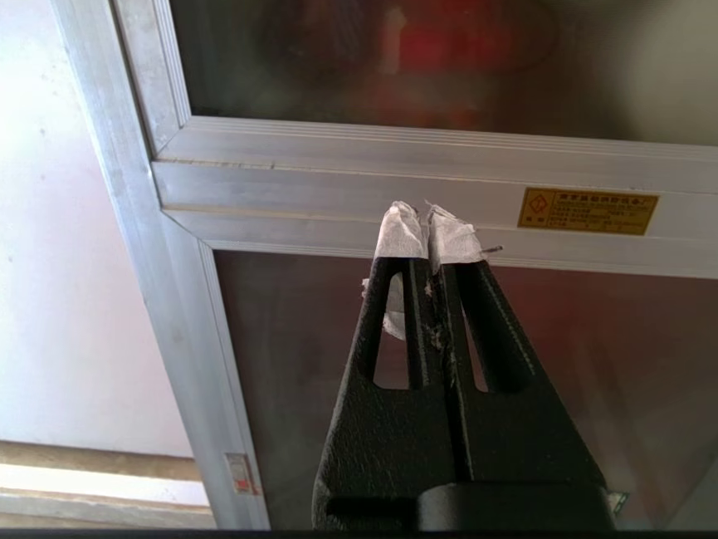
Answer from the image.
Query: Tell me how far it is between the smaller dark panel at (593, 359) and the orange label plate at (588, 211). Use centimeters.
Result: Best guess: 16 centimeters.
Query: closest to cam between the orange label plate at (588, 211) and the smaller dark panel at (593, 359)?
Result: The orange label plate is in front.
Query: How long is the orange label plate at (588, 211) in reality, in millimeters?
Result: It's about 91 millimeters long.
